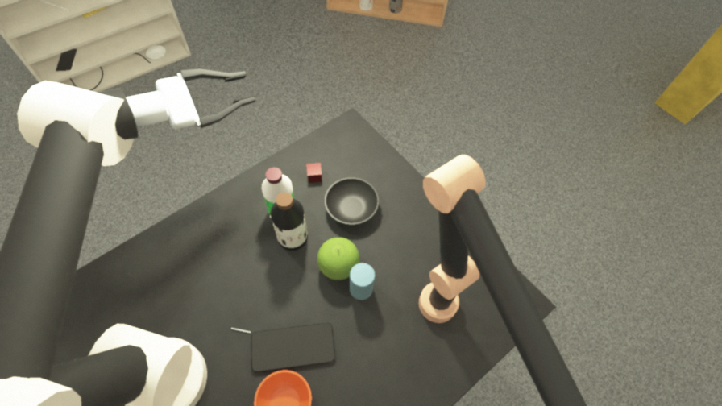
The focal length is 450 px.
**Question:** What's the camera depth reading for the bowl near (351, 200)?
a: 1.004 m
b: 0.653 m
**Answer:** a

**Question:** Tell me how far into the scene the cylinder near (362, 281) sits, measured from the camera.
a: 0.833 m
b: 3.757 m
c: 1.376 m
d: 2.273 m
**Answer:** a

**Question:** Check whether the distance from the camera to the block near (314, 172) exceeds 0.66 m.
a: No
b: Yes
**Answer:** b

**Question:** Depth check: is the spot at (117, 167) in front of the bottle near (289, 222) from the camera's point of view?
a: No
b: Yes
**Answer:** a

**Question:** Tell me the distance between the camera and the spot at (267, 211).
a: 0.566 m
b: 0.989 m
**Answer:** b

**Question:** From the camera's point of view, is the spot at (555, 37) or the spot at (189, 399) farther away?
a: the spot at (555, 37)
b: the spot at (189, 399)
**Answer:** a

